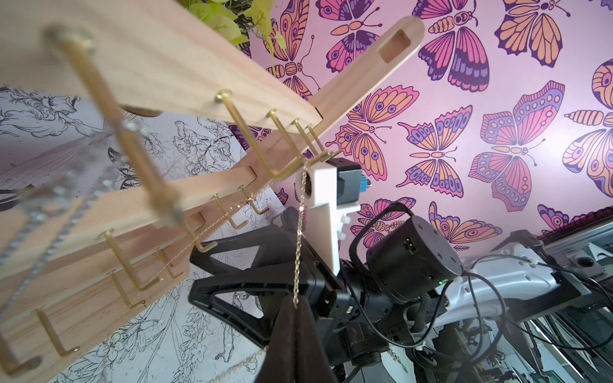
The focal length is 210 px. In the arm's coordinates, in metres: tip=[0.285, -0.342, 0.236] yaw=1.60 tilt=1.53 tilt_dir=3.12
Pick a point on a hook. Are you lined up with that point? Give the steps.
Hook: at (215, 197)
Where the gripper would land if lowered straight down: below the image
Error right in the image ≈ -0.040 m
Error up in the image ≈ 0.088 m
Image right, in the arm's axes = (cos(yaw), sin(yaw)) = (cos(1.60), sin(1.60)) = (-0.029, 1.000)
Image up, in the arm's axes = (-sin(yaw), cos(yaw)) = (-1.000, -0.029)
Move = error right * image right + error up * image up = -0.040 * (-0.029, 1.000) + 0.088 * (-1.000, -0.029) = (-0.087, -0.043) m
New position = tip + move = (0.285, -0.342) + (-0.087, -0.043) = (0.198, -0.385) m
Length of the move = sqrt((-0.087)^2 + (-0.043)^2) = 0.097 m
Lined up (within 0.02 m)? 0.097 >= 0.02, so no
